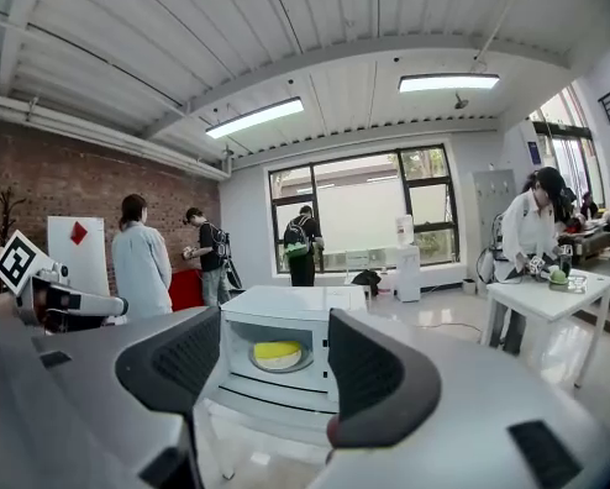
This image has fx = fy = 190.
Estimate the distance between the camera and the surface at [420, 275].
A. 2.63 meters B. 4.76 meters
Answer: A
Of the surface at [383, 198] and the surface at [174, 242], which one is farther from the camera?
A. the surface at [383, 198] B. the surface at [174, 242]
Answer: A
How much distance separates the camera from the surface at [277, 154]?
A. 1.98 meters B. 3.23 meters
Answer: B
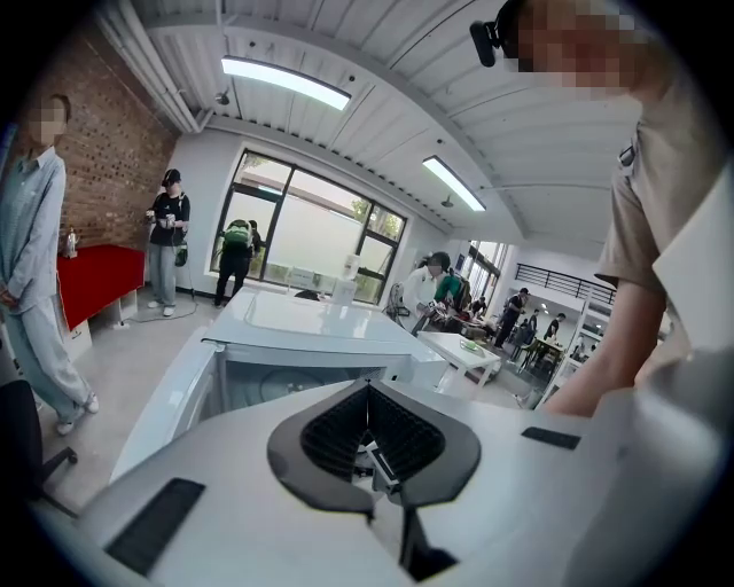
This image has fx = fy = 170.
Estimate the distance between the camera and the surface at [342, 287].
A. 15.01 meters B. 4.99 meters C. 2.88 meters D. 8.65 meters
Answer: C
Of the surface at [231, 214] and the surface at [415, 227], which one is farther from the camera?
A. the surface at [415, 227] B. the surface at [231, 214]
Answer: A
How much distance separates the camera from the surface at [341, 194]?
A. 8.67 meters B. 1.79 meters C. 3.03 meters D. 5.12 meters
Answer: C
